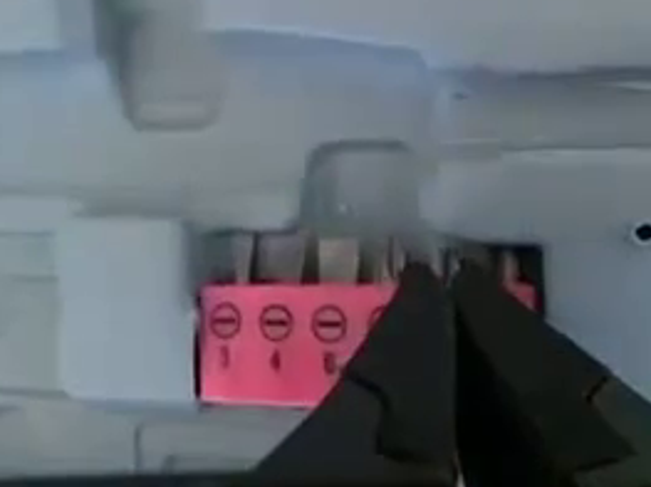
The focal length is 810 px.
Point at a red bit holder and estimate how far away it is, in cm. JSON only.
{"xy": [280, 337], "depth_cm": 13.1}
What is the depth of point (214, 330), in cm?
13.4
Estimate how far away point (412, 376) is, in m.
0.074
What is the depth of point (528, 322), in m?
0.087
